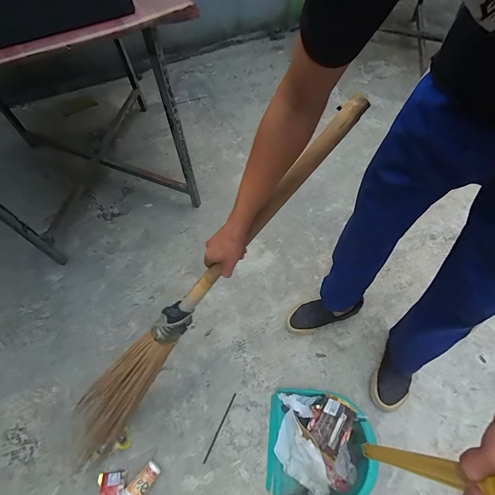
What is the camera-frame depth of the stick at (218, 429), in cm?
85.6
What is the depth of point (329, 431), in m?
0.767
